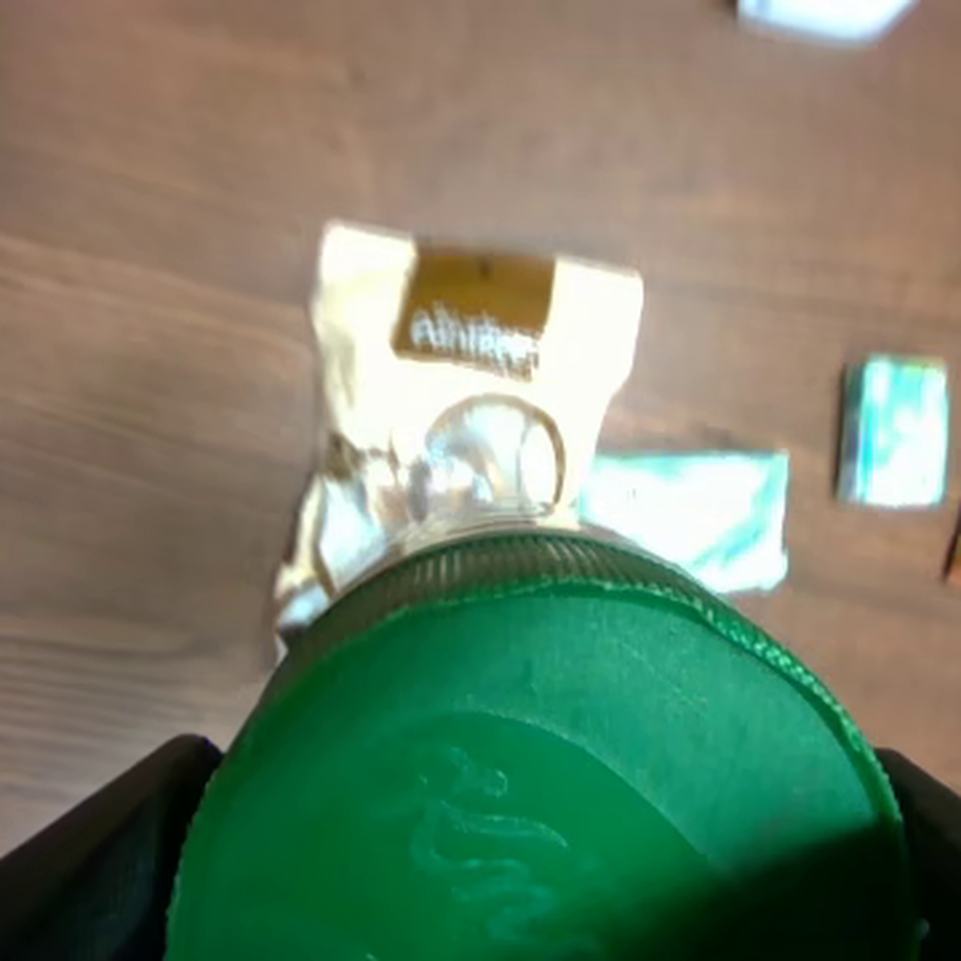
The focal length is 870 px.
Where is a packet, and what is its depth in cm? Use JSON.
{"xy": [473, 337], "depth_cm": 40.2}
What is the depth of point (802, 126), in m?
0.483
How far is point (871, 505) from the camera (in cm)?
49.8
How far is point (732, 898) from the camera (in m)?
0.078
